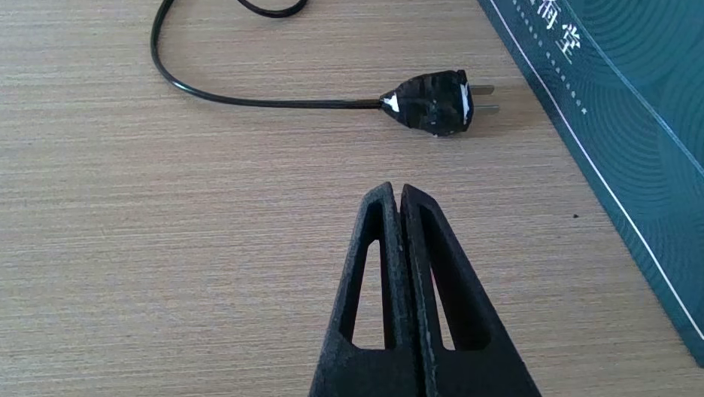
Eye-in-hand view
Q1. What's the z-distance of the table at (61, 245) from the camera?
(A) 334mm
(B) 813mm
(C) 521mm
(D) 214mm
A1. D

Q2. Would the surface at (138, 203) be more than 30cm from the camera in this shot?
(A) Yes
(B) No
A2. B

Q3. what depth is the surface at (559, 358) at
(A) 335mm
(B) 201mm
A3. B

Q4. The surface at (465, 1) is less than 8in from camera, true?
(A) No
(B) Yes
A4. A

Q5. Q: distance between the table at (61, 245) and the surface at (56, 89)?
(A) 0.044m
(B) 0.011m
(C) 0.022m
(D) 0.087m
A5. D

